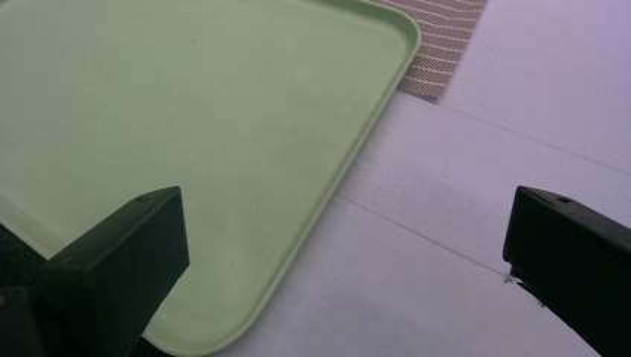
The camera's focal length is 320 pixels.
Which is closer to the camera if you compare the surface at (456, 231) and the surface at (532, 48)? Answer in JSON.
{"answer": "surface at (456, 231)"}
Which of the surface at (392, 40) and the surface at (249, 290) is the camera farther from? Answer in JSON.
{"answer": "surface at (392, 40)"}
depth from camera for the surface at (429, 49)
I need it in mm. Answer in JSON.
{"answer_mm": 244}
